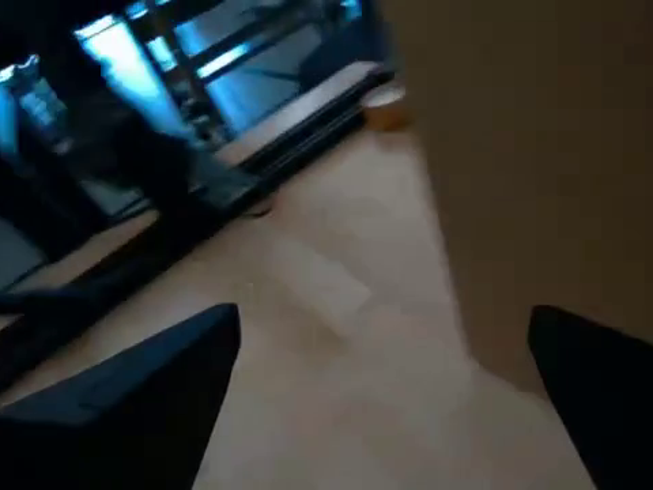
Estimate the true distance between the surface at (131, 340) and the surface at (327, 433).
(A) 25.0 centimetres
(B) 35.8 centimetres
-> A
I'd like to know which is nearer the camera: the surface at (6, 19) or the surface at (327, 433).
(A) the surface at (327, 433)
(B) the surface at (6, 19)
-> A
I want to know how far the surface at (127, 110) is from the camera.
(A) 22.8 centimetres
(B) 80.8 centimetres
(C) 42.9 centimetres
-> C
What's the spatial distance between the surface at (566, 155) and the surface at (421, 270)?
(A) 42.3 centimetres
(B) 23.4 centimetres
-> B
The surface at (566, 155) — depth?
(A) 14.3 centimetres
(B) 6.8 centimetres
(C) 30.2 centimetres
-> A
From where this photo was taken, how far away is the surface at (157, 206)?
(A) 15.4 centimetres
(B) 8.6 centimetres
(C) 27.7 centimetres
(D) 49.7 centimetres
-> D
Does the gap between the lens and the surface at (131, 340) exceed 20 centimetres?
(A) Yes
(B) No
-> A
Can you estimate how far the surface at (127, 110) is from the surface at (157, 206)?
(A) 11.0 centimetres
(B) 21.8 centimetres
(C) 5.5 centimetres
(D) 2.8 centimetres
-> A
